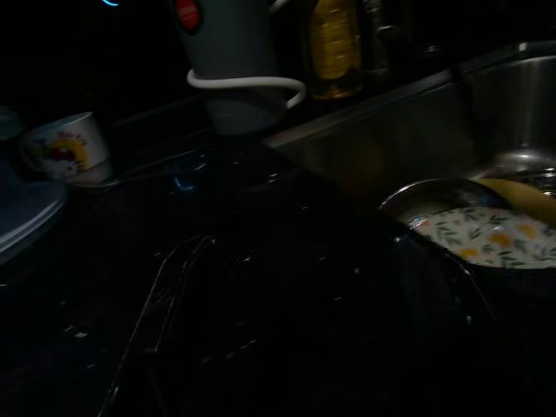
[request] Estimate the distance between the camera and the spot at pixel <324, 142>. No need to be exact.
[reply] 52 cm
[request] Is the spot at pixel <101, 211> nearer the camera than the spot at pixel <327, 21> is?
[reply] Yes
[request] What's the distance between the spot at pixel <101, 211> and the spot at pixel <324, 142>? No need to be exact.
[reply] 31 cm
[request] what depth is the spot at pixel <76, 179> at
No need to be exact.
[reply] 45 cm
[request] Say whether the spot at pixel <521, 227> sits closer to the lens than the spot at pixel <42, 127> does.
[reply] Yes
